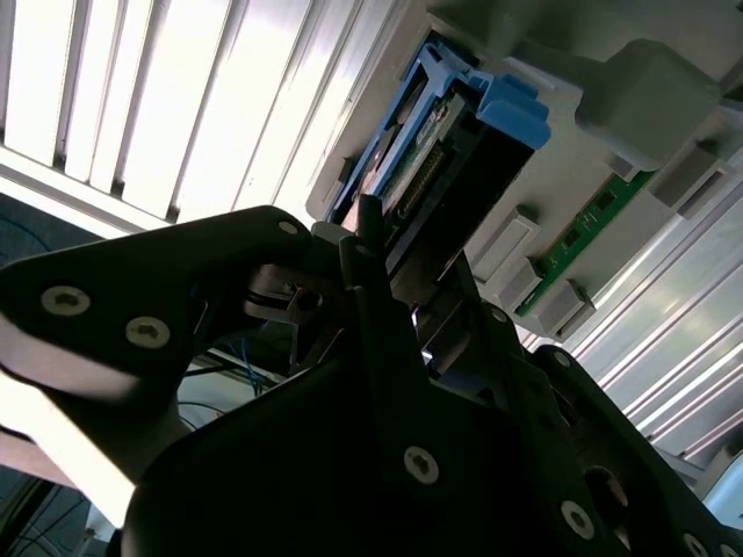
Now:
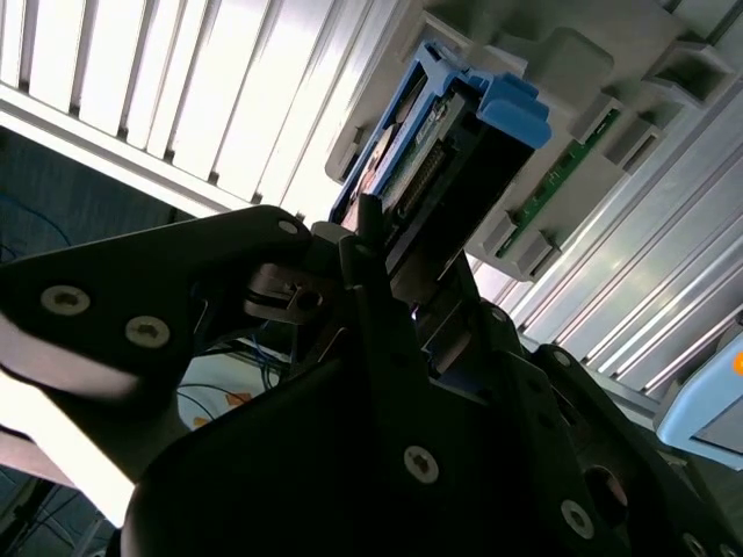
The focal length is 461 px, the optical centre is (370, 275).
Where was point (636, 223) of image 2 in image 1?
[685, 270]
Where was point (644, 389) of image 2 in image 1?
[683, 453]
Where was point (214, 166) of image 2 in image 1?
[173, 200]
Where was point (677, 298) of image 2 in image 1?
[729, 355]
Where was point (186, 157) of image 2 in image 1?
[138, 191]
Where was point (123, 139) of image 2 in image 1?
[62, 169]
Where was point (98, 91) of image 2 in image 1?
[26, 111]
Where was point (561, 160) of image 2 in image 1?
[598, 199]
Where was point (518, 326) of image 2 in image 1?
hidden
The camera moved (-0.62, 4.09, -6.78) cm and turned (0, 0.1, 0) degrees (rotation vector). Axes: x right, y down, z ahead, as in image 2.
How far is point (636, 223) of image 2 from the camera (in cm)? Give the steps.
Match in image 1: (685, 270)
Lens distortion: small
With the camera's turn undone = (685, 270) rotated by (0, -0.1, 0) degrees = (684, 270)
Disparity in x = 684 - 636 = 48 px
Pixels from centre = 684 - 370 = 314 px
Depth = (focal length × move right - pixels from centre × move ahead) / disparity = (461 × (-0.62) - 314 × (-6.78)) / 48 = (-285.82 - (-2128.92)) / 48 = 1843.1 / 48 = 38.4 cm
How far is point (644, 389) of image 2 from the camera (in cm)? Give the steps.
Match in image 1: (683, 453)
Lens distortion: small
With the camera's turn undone = (683, 453) rotated by (0, -0.1, 0) degrees = (682, 453)
Disparity in y = 453 - 389 = 64 px
Pixels from centre = 453 - 275 = 178 px
Depth = (focal length × move down - pixels from centre × move ahead) / disparity = (461 × 4.09 - 178 × (-6.78)) / 64 = (1885.49 - (-1206.84)) / 64 = 3092.33 / 64 = 48.3 cm
